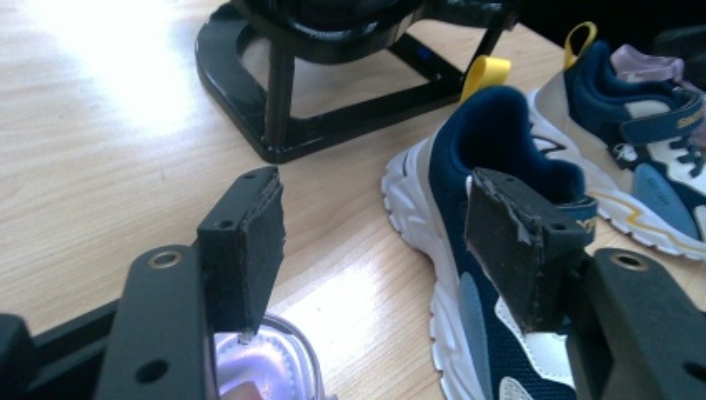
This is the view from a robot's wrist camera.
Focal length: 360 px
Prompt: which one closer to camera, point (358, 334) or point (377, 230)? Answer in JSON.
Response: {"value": "point (358, 334)"}

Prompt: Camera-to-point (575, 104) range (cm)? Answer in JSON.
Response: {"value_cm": 30.7}

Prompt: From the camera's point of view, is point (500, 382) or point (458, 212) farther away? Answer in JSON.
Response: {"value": "point (458, 212)"}

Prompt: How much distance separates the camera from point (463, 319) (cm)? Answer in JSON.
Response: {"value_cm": 18.6}

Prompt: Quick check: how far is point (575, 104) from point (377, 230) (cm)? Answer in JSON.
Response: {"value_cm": 21.0}

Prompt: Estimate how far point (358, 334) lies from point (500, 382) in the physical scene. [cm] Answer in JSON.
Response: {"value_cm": 7.5}

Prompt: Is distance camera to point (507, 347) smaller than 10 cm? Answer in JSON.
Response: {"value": false}

